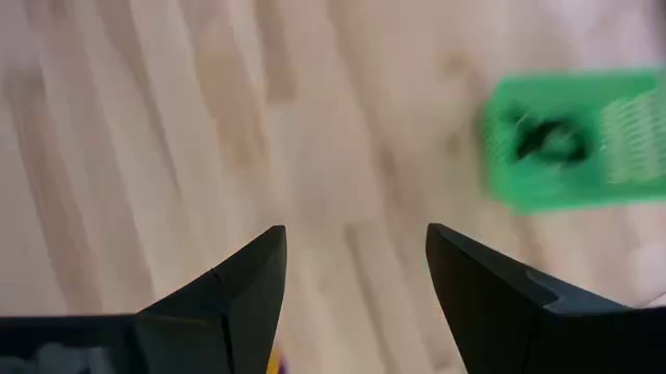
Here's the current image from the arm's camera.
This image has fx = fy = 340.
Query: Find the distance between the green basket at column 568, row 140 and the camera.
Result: It's roughly 13.2 inches from the lens.
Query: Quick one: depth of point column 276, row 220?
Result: Maybe 12.3 inches.
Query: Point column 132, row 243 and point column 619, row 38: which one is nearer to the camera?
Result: Point column 132, row 243 is closest.
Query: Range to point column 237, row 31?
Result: Roughly 12.7 inches from the viewpoint.
